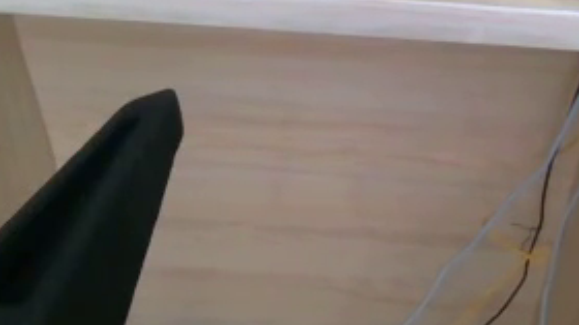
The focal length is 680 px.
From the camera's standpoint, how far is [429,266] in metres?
0.996

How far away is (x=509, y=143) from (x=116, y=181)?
793 mm

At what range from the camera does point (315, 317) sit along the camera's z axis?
1.103 metres

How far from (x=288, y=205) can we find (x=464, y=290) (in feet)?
1.000

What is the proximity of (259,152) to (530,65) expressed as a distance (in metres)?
0.368

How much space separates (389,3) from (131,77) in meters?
0.616

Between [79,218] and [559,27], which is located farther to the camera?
[559,27]

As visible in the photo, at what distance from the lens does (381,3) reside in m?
0.296

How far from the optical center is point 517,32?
0.966 ft

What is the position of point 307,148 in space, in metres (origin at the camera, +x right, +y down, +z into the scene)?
(0.024, -0.018, 0.890)

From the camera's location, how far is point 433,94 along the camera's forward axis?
2.647 feet

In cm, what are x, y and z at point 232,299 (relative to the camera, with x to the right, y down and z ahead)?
(-8.8, 21.9, 110.4)

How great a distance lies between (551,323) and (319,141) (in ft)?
1.407

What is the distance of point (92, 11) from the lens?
0.326m

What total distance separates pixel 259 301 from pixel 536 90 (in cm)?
56.1

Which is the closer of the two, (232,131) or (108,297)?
(108,297)

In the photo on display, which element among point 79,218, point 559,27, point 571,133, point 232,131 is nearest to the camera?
point 79,218

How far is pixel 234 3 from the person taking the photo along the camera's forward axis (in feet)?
1.015

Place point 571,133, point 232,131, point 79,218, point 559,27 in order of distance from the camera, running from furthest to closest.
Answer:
point 232,131, point 571,133, point 559,27, point 79,218

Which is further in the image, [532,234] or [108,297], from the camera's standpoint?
[532,234]

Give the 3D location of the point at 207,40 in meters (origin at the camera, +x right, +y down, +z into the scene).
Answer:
(-0.096, -0.146, 0.822)

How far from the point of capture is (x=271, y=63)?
0.818 m

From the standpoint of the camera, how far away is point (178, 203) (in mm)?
990
